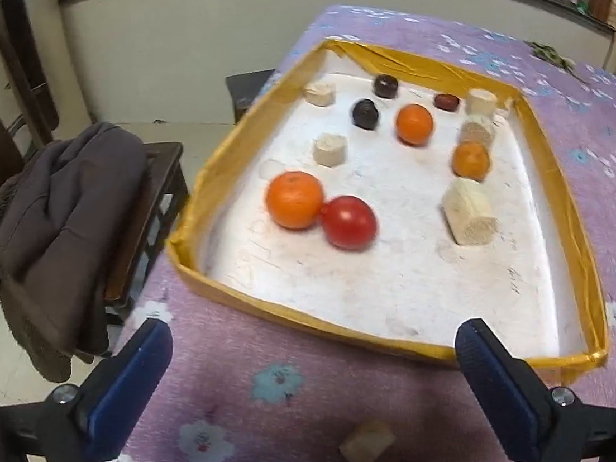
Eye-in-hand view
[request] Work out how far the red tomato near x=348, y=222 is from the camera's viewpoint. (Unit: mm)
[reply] roughly 180 mm
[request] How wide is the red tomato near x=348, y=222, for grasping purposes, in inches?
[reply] roughly 1.2 in
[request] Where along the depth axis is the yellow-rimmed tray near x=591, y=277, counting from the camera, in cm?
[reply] roughly 14.4 cm
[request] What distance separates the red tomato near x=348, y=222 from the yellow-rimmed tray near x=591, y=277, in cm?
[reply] roughly 14.6 cm
